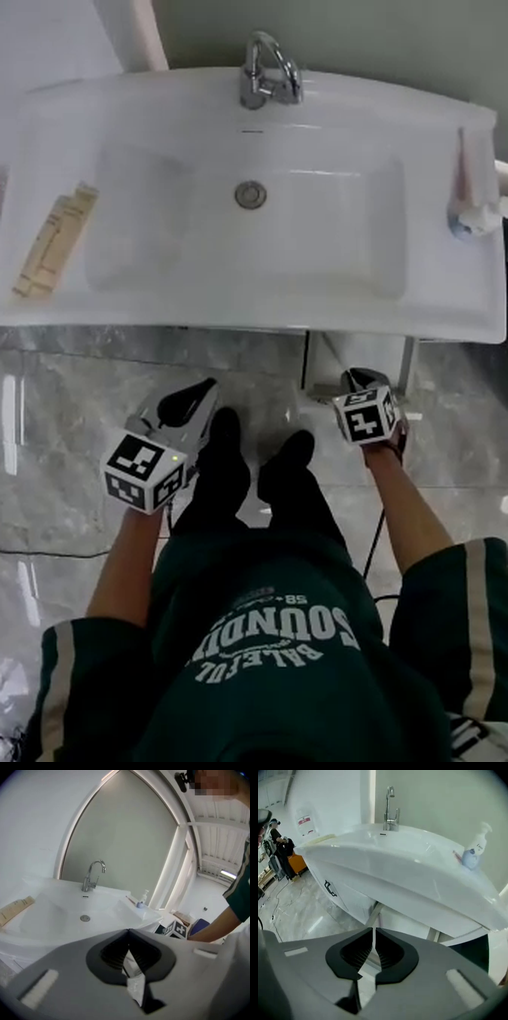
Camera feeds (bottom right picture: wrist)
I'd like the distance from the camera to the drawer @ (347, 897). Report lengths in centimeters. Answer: About 34.4 cm.
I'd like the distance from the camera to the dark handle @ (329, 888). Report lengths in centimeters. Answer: About 39.3 cm.
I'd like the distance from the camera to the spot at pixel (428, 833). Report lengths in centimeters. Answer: About 33.9 cm.
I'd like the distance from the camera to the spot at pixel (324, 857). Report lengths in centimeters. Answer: About 15.5 cm.
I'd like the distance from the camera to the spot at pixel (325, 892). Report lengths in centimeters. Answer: About 57.8 cm.
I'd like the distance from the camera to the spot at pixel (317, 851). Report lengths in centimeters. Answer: About 14.7 cm.
